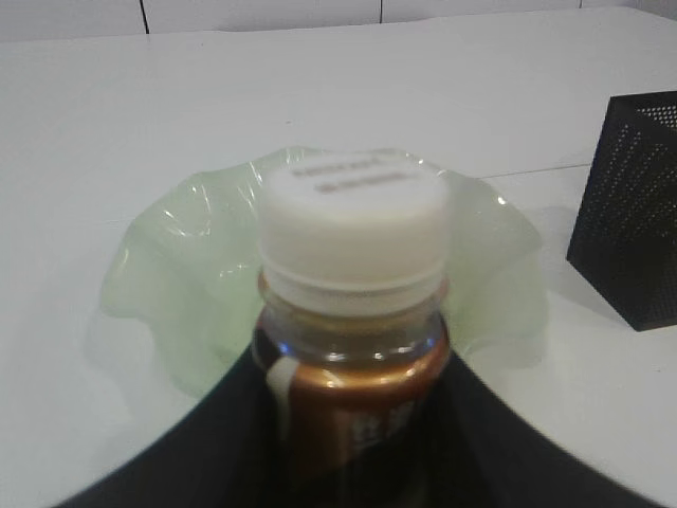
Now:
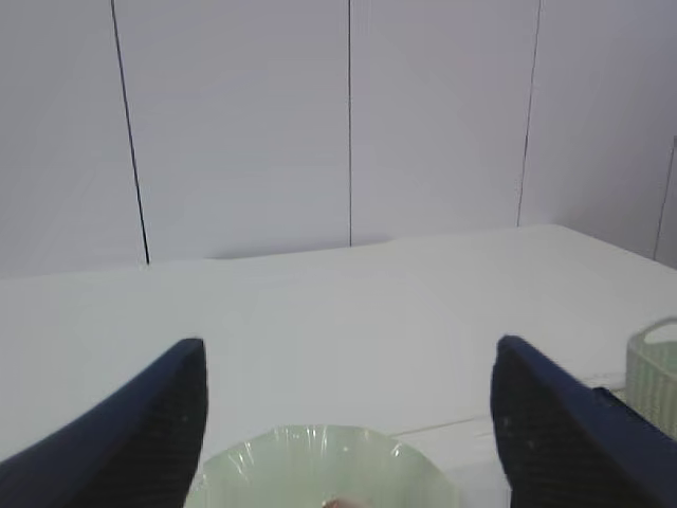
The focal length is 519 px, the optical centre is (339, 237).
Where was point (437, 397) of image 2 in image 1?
[481, 151]
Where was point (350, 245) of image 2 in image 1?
[381, 21]
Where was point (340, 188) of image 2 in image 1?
out of view
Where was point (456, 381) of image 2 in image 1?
[504, 138]
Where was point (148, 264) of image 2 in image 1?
[148, 33]
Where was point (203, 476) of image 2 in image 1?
[200, 187]
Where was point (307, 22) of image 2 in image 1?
out of view
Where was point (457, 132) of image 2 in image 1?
out of view
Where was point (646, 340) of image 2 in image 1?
out of view
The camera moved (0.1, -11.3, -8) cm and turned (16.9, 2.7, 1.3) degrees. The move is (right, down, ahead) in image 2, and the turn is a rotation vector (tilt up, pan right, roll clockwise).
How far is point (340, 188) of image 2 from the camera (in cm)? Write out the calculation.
Same point in image 1: out of view, so can't triangulate
Depth ≈ 105.3 cm
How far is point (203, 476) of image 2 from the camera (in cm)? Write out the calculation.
Same point in image 1: (200, 187)
Lens distortion: small
Corrected for the turn = (200, 187) rotated by (-16.9, -2.7, -1.3) degrees = (171, 346)
Disparity in y = 346 − 476 = -130 px
Pixels from centre = 346 − 237 = 109 px
Depth = (focal length × move down − pixels from centre × move ahead) ÷ disparity = (519 × (-11.3) − 109 × (-8)) ÷ (-130) = (-5864.7 − (-872)) ÷ (-130) = -4992.7 ÷ (-130) = 38.4 cm
